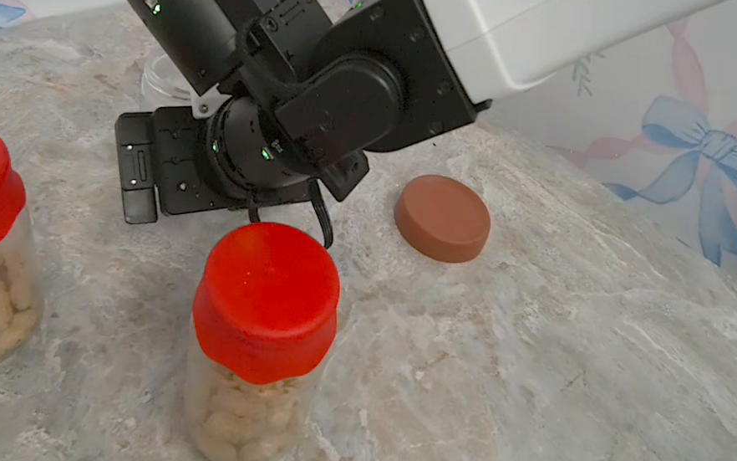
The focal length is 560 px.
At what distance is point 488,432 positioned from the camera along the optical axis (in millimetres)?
392

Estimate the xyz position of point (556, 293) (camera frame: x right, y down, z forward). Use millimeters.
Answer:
(153, 46, 492)

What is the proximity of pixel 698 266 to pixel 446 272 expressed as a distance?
26.3 cm

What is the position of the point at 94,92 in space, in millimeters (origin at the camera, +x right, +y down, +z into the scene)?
(-258, -121, 495)

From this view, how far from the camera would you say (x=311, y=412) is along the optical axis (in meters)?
0.365

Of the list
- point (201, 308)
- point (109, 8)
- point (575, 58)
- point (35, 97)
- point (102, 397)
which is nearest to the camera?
point (575, 58)

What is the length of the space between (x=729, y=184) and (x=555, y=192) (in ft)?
0.551

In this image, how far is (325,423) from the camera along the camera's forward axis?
0.363m

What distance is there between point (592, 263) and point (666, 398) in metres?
0.119

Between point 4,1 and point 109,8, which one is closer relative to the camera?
point 4,1

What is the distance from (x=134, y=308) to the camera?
37.3cm

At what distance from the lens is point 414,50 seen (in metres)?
0.214

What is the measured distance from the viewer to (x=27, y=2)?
55.6cm

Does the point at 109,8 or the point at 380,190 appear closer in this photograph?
the point at 380,190

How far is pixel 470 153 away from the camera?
587mm

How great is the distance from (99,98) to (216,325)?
33.8 centimetres

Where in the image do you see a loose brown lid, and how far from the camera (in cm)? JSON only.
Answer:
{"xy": [444, 218], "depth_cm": 48.7}

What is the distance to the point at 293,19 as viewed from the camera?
255 mm
